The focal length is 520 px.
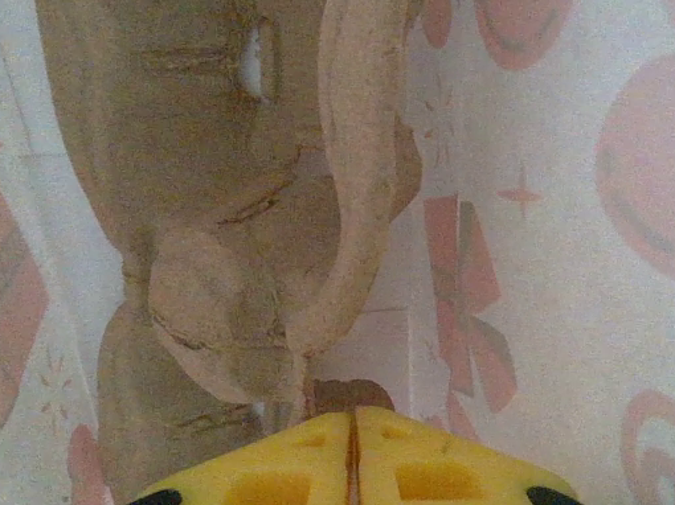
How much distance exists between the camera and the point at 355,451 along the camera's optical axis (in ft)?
0.25

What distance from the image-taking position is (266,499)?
7.2cm

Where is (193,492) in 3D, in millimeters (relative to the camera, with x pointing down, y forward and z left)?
(30, 64, 18)

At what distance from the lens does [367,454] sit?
0.07 metres

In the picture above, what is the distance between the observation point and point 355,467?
0.07 meters

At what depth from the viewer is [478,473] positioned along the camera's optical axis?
6.8 cm

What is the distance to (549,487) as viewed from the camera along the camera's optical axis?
6.4cm

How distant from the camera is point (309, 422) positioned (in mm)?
85

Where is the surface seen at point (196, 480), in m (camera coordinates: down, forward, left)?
(0.029, 0.067, 0.018)

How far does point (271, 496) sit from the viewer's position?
7.2 centimetres

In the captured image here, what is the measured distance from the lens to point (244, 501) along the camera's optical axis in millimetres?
69
